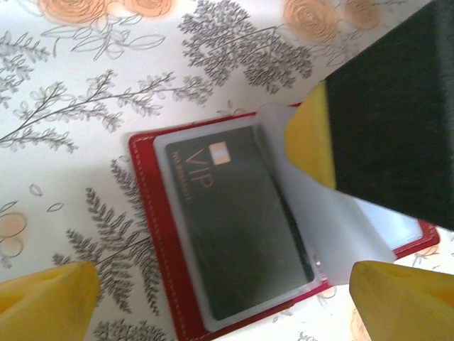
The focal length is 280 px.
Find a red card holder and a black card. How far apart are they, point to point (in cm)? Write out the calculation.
Red card holder: at (180, 294), depth: about 12.8 cm
Black card: at (245, 237), depth: about 13.5 cm
Offset across the image: about 3.9 cm
Depth offset = 13.5 - 12.8 = 0.7 cm
Distance = sqrt(offset across the image^2 + depth offset^2) = sqrt(3.9^2 + 0.7^2) = 4.0 cm
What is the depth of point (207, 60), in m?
0.164
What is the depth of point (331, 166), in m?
0.089
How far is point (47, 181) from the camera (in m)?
0.132
